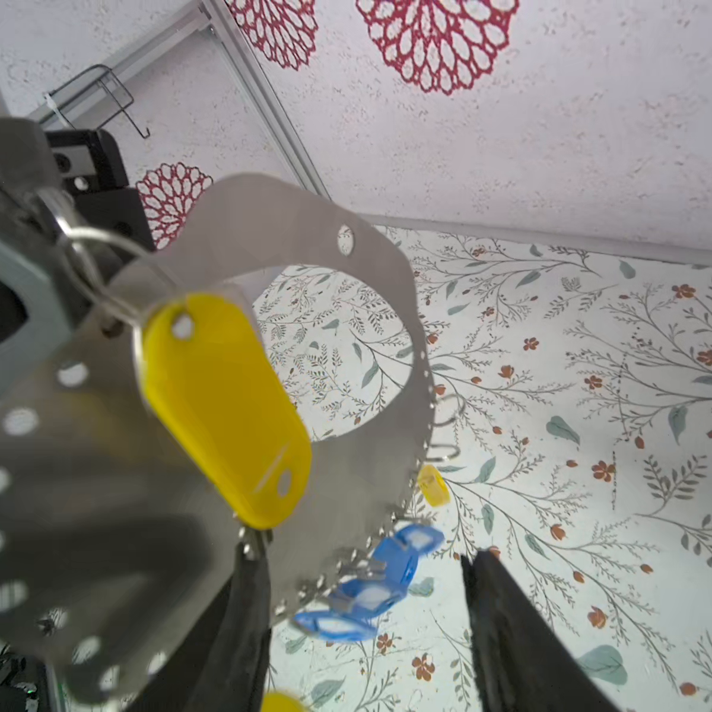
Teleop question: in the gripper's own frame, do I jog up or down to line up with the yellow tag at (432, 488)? Down.
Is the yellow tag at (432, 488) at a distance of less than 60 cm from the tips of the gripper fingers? Yes.
